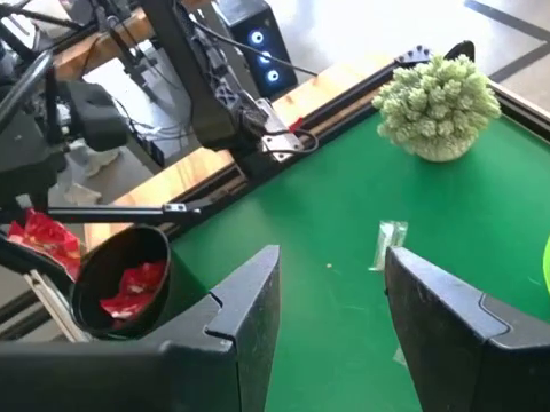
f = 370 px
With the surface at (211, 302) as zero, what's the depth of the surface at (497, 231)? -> About 37.3 cm further away.
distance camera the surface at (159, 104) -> Estimated at 244.9 cm.
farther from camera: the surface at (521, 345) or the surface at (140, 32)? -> The surface at (140, 32) is farther.
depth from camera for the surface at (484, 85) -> Roughly 43.1 cm from the viewpoint.
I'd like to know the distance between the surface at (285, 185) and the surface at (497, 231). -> I'd say 32.8 cm.
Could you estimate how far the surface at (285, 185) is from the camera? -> Looks like 63.3 cm.
